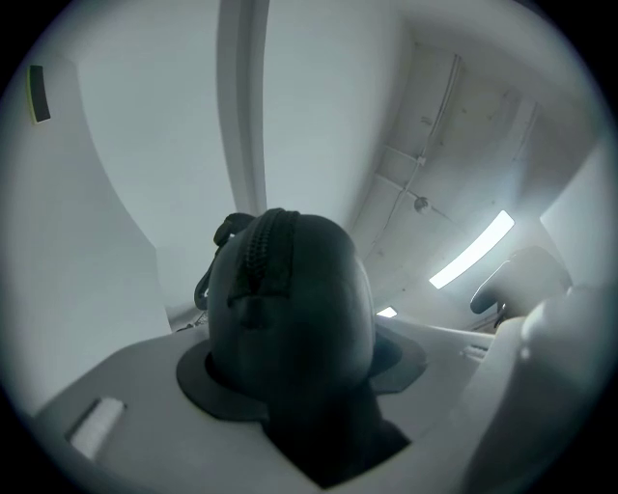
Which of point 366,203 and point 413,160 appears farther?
point 366,203

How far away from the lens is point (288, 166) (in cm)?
77.3

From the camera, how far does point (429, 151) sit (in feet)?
3.658

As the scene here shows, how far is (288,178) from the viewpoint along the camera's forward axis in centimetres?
83.9

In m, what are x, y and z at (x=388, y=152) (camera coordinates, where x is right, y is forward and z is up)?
(0.927, 1.382, 1.059)

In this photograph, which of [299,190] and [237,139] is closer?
[237,139]

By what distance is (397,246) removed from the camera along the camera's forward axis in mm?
1978

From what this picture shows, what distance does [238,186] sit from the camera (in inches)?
31.23

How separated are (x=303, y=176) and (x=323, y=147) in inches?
9.08

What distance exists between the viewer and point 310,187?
103.0 centimetres

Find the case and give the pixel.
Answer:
(289, 310)

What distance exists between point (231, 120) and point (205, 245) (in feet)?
2.532

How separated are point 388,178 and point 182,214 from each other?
1.989 metres

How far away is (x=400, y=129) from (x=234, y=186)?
172.4cm

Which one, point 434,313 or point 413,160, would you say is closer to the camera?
point 413,160

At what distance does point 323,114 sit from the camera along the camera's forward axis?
2.176 ft

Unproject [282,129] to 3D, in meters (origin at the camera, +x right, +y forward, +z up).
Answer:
(-0.123, 0.596, 0.563)

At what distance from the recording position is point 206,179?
630 mm
